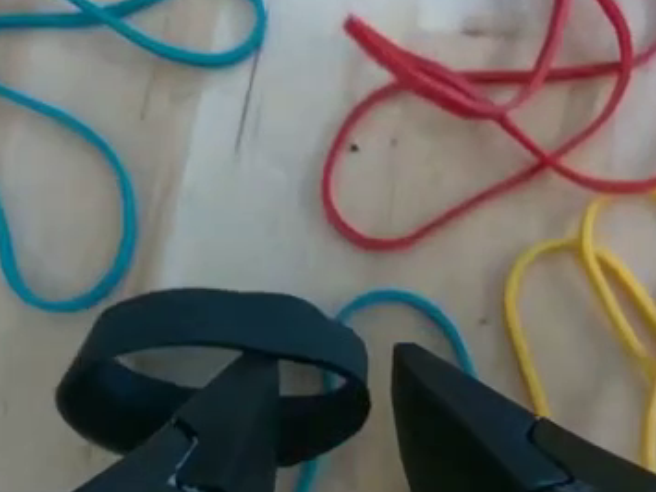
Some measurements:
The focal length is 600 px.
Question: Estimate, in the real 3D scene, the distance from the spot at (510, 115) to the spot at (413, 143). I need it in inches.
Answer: Around 0.8in.

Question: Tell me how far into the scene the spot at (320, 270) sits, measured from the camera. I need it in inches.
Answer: It's 4.9in away.

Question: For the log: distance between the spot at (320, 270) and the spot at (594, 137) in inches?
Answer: Straight line: 2.5in.

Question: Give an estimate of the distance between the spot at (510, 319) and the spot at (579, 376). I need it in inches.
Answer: Around 0.7in, point to point.

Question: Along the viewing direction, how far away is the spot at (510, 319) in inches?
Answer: Close to 4.7in.

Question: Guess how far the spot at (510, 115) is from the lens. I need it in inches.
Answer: That's 5.2in.

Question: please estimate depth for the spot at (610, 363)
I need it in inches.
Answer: Estimated at 4.7in.

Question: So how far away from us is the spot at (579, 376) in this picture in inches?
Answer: The camera is 4.6in from the spot at (579, 376).

